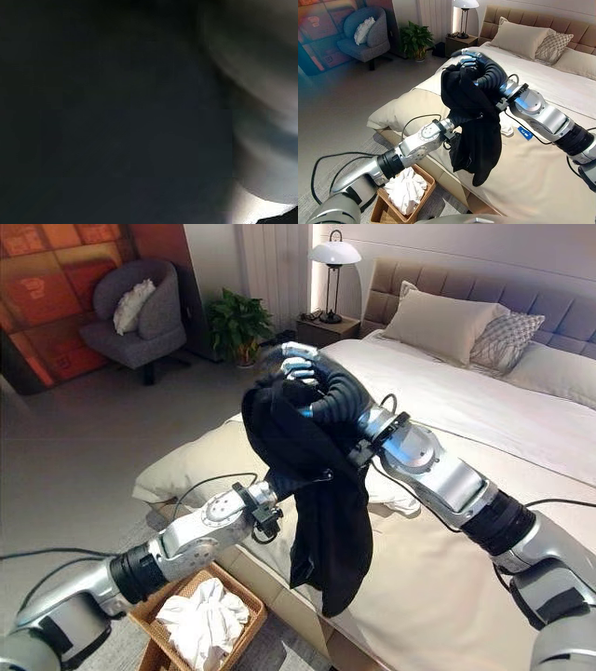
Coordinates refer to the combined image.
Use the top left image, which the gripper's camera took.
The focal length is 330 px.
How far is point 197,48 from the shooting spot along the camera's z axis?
0.072 m

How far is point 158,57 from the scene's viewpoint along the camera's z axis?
67 millimetres

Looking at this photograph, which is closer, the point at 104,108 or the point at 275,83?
the point at 275,83

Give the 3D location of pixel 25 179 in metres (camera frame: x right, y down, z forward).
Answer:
(-0.028, 0.015, 0.071)

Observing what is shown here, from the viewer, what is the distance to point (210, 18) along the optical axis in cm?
6.5

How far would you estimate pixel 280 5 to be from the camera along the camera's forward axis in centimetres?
5.3

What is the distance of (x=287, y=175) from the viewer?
64 millimetres

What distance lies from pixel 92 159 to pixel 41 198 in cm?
1.5

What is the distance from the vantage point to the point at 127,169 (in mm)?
70

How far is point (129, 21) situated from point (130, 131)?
0.076ft

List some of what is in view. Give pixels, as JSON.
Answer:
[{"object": "black garment", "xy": [2, 172]}]

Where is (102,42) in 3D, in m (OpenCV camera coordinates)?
(-0.011, -0.016, 0.079)

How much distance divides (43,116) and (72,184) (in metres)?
0.018

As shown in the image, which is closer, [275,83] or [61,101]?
[275,83]

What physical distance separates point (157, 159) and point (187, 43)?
25 mm

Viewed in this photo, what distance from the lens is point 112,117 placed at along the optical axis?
0.250 feet

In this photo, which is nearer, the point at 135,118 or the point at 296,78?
the point at 296,78

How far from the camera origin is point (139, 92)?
7.1 centimetres
